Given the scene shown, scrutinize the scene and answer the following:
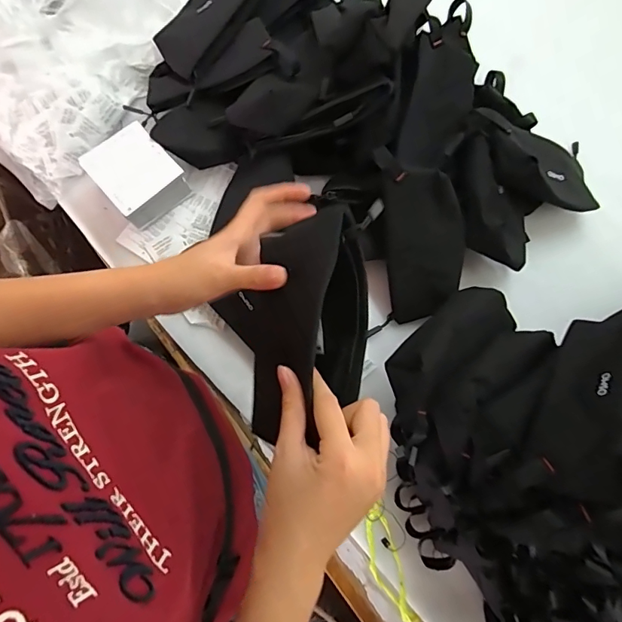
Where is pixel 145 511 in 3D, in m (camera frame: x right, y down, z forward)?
(-0.103, 0.126, 0.274)

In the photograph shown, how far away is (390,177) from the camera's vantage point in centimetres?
52.1

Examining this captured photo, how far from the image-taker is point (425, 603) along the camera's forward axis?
0.496 m

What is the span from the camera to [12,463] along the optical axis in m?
0.209

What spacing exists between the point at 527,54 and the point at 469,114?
34.6 cm

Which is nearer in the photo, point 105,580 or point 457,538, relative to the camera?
point 105,580

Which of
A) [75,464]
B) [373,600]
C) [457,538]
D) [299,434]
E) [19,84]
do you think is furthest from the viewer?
[19,84]

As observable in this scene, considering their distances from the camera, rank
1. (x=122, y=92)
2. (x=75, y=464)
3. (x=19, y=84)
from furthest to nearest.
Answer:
1. (x=122, y=92)
2. (x=19, y=84)
3. (x=75, y=464)

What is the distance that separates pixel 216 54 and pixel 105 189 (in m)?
0.231

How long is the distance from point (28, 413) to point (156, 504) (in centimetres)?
10.0

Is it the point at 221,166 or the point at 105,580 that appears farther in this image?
the point at 221,166

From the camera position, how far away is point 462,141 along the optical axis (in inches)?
22.37

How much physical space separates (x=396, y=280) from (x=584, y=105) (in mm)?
543

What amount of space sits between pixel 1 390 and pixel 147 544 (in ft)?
0.395

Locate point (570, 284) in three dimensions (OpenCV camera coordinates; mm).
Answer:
(339, -35, 572)

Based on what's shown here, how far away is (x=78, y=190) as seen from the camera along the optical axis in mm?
604

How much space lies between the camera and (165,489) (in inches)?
11.91

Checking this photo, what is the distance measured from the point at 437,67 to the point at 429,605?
25.28 inches

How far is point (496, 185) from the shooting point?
546 millimetres

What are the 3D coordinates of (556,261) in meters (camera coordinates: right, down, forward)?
(0.329, -0.066, 0.588)

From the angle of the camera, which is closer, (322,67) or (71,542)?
(71,542)

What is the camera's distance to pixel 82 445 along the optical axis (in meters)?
0.265

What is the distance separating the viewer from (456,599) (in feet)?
1.642
